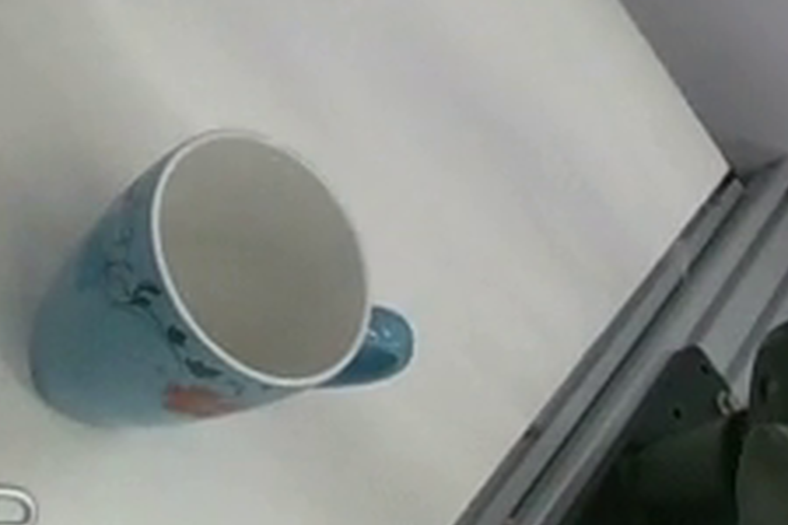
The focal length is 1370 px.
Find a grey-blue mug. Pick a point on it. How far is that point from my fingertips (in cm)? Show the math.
Where the fingertips would meet: at (355, 465), depth ≈ 14.9 cm
Grey-blue mug: at (239, 253), depth ≈ 45.1 cm
Forward = object depth - fingertip depth = 45.1 - 14.9 = 30.2 cm
Right of the fingertips ≈ -3.6 cm
Down from the fingertips ≈ -3.1 cm
Total distance = √(forward² + right² + down²) = √(30.2² + (-3.6)² + (-3.1)²) = 30.6 cm
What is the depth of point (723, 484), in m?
0.578
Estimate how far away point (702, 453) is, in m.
0.588
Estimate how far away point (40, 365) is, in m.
0.455
